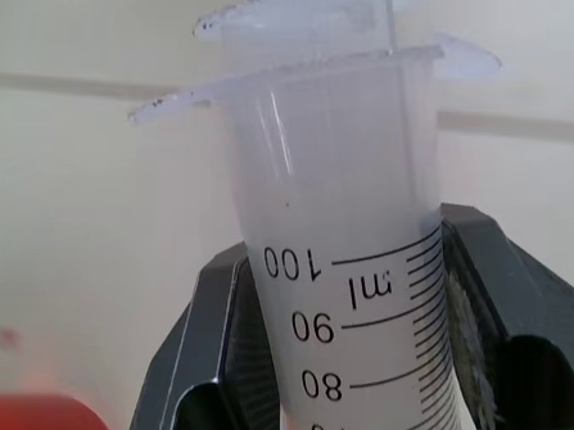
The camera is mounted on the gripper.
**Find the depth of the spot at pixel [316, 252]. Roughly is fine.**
Estimated at 7 centimetres.

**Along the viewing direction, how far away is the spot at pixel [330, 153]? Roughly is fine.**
7 centimetres from the camera.

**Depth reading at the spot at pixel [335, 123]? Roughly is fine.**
The spot at pixel [335, 123] sits about 7 centimetres away.

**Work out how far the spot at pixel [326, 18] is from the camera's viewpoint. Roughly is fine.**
I'd estimate 7 centimetres.

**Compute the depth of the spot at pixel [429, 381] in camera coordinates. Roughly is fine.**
Maybe 8 centimetres.

